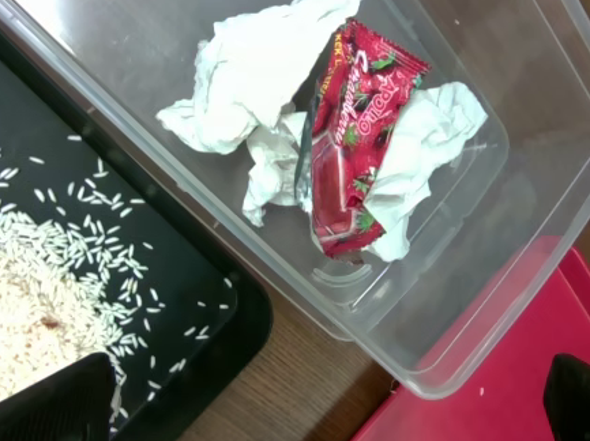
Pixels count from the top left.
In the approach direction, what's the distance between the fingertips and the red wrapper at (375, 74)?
0.181 meters

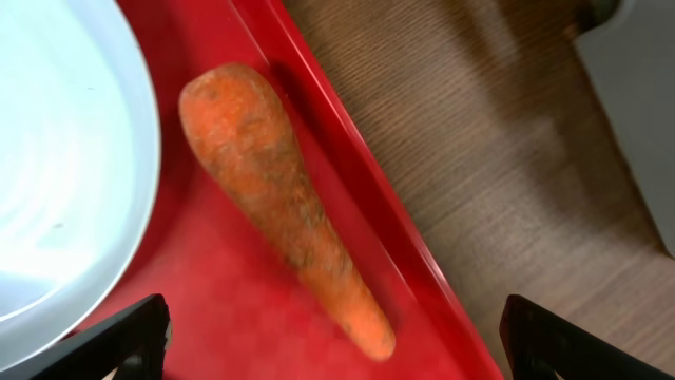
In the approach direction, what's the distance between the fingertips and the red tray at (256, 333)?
0.046 meters

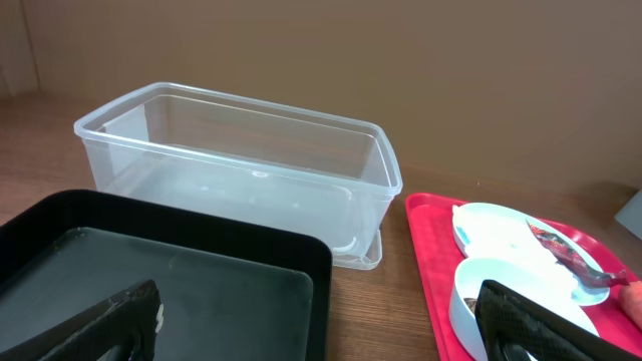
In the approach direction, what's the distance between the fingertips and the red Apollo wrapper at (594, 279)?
0.214 meters

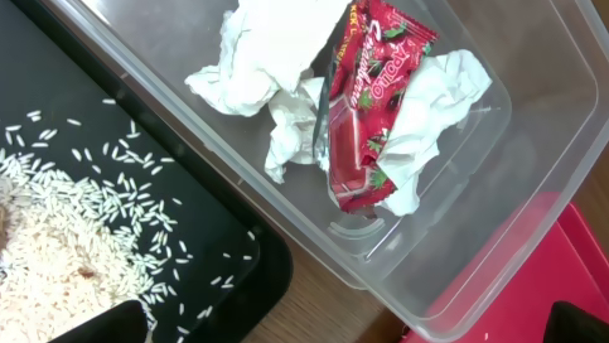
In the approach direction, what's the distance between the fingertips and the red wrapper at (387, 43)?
0.181 meters

